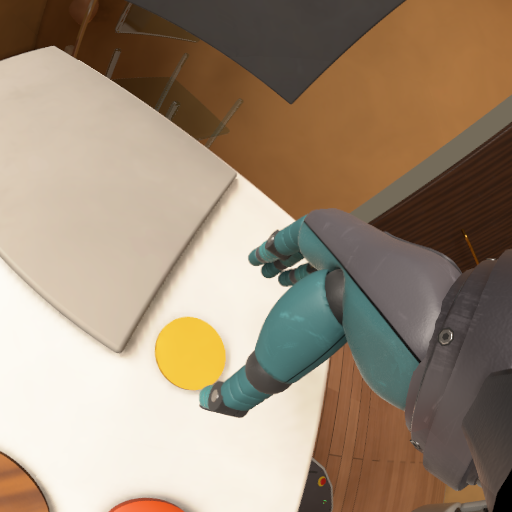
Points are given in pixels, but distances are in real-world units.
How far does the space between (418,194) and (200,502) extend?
5.313ft

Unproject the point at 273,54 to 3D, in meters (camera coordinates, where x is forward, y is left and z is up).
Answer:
(0.245, -0.022, 0.249)

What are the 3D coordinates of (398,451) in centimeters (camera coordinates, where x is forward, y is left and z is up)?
(143.9, -119.1, -163.4)

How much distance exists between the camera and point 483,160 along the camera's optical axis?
96.2cm

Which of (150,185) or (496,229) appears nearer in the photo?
(150,185)

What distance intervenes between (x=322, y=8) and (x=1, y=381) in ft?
1.536

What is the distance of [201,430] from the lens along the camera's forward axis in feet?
0.596

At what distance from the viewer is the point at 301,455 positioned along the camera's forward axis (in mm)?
220

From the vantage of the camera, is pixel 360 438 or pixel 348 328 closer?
pixel 348 328

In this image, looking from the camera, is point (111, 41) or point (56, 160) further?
point (111, 41)

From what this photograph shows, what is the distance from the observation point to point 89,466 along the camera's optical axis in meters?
0.112

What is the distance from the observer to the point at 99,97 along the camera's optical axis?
26.5 centimetres

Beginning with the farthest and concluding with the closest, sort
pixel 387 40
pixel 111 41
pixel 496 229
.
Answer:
pixel 496 229 > pixel 111 41 > pixel 387 40

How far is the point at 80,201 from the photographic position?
0.648 ft

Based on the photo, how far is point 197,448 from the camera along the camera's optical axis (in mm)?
170

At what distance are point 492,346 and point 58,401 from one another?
9.02 inches

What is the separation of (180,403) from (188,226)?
0.178 meters

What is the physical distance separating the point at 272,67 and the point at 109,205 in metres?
0.252

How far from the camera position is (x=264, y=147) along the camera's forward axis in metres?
1.398

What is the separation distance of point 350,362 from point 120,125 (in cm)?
179.2

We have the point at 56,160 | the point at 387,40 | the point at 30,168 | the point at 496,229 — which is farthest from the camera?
the point at 496,229

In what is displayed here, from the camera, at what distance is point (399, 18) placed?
681mm

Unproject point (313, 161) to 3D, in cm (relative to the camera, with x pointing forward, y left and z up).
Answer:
(137.7, -33.3, 54.7)
